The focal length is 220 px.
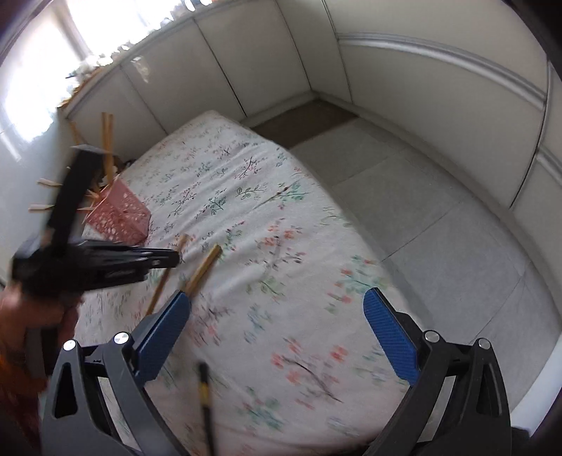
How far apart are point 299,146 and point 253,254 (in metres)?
0.758

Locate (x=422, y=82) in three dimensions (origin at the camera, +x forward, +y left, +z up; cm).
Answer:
(37.5, -38.8, 40.3)

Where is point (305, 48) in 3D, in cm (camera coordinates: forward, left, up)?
(75.6, -13.5, 88.6)

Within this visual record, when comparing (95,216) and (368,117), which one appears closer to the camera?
(95,216)

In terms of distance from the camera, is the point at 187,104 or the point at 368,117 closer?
the point at 368,117

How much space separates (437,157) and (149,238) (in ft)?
2.577

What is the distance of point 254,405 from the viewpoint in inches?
4.85

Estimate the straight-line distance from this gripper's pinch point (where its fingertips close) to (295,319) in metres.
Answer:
0.042

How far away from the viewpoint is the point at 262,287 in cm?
18.4

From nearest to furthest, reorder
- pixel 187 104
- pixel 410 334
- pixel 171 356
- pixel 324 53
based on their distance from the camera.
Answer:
pixel 410 334
pixel 171 356
pixel 324 53
pixel 187 104

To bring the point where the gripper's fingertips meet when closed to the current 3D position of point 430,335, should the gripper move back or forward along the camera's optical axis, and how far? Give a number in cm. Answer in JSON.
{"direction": "back", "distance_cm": 6.8}

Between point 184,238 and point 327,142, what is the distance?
2.385 ft

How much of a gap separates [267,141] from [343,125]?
0.657m

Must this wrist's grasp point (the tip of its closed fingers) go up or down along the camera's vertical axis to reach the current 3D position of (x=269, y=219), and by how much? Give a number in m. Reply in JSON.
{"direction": "up", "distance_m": 0.051}

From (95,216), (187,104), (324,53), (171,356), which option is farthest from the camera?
(187,104)

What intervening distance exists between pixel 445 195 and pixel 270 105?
952 millimetres

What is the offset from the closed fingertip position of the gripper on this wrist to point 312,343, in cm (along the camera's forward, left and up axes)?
(1.1, -2.4, -4.4)

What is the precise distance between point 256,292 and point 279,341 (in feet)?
0.160

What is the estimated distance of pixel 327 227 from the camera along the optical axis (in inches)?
7.64

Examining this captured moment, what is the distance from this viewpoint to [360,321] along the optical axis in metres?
0.137

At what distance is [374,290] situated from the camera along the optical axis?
10.2cm

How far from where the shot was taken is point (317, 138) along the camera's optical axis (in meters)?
0.846

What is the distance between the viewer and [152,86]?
2.347 ft

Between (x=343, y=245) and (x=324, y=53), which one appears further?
(x=324, y=53)

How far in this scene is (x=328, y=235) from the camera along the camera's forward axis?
189 millimetres

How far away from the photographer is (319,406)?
11.0 cm

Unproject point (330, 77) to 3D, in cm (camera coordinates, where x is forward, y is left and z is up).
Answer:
(77.3, -24.1, 70.1)
